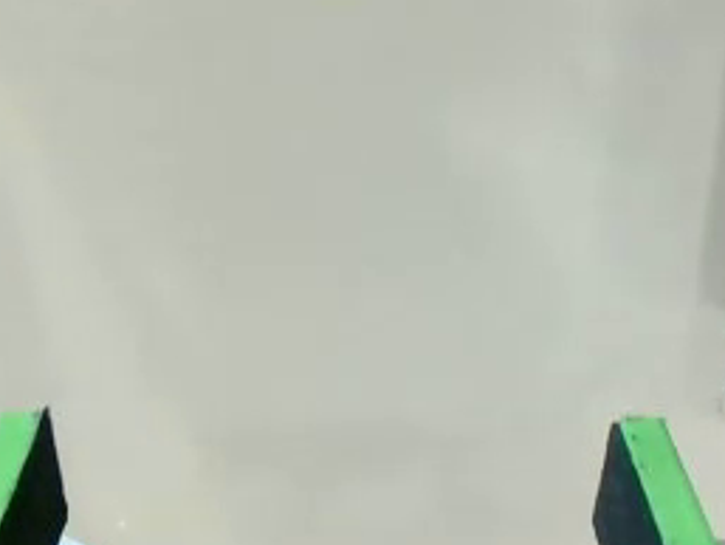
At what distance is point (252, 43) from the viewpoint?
13.59 inches

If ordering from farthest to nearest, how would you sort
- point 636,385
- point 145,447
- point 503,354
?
point 145,447, point 503,354, point 636,385

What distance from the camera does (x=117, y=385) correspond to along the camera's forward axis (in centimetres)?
44.9

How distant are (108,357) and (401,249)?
6.70 inches

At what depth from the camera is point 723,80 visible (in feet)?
0.878

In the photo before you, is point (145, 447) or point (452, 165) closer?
point (452, 165)

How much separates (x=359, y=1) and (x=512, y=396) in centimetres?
14.2

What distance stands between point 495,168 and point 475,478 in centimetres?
11.8

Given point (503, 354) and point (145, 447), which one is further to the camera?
point (145, 447)

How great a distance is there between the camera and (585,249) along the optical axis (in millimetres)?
308

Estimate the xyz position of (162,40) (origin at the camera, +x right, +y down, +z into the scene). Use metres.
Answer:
(-0.075, -0.086, 0.367)

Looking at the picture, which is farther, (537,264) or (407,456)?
(407,456)

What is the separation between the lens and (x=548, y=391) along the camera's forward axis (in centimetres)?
33.2

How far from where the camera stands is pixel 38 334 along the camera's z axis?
1.536 feet

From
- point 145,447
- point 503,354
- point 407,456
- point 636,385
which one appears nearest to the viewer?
point 636,385

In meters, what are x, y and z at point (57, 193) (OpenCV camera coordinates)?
(-0.133, -0.033, 0.427)

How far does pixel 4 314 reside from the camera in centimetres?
47.9

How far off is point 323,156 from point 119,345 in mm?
150

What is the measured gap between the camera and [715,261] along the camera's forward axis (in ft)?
0.942

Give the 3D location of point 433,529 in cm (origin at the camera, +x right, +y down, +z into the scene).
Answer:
(2.7, 9.9, 38.1)

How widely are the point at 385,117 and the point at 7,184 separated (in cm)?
20.8

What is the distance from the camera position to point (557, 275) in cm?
31.6

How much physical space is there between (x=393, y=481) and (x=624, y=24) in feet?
0.639
